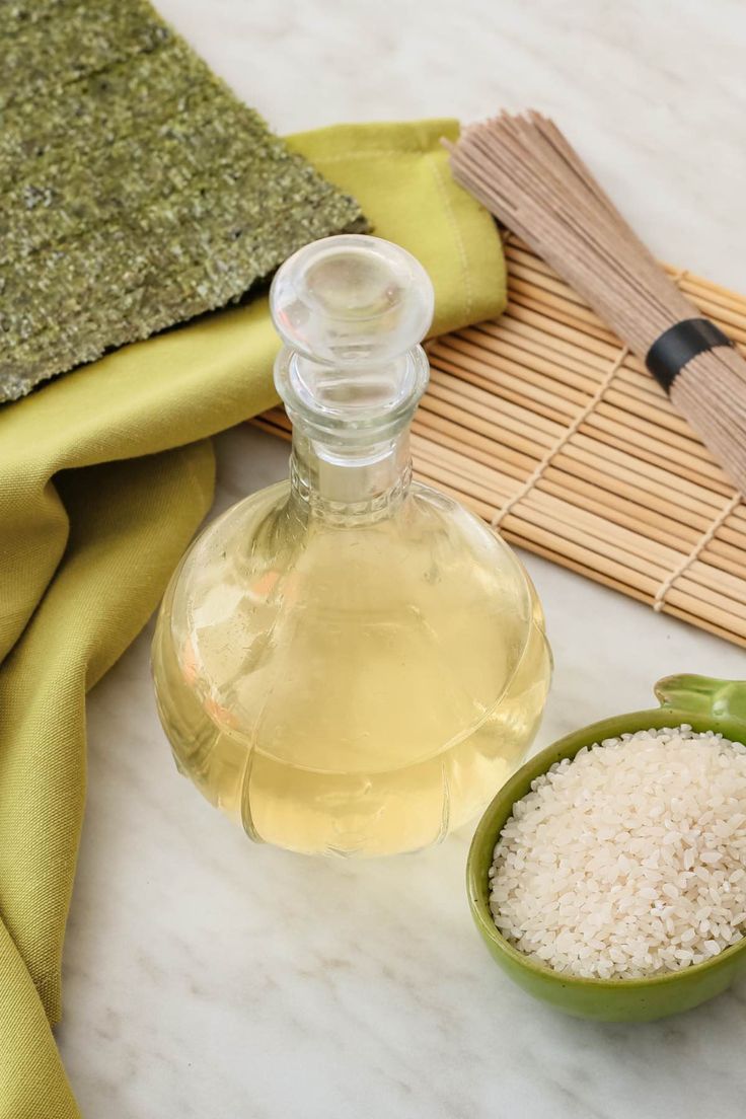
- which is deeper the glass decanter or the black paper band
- the black paper band
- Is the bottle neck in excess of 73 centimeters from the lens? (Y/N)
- N
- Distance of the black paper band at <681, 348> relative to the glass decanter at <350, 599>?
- 19.9 centimeters
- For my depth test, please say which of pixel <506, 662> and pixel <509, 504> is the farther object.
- pixel <509, 504>
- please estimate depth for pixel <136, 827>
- 66.5 centimeters
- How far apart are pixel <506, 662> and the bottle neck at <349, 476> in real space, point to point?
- 8.1 centimeters
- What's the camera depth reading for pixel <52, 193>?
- 74.7 centimeters
